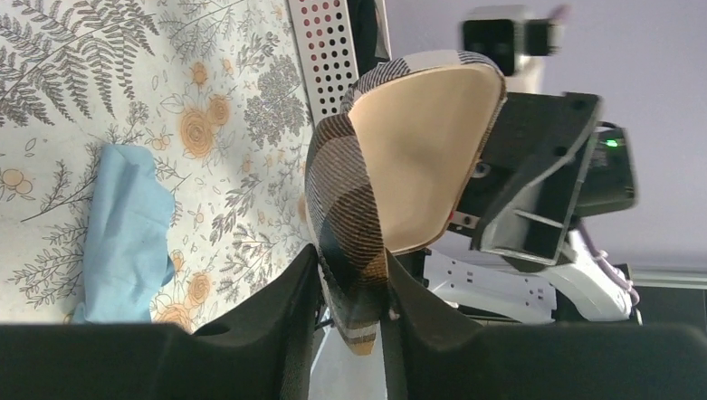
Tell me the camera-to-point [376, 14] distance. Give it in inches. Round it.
19
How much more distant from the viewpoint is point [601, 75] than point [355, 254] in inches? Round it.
20
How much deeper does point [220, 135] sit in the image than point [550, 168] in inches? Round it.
7
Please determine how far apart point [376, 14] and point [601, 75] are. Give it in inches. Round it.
16
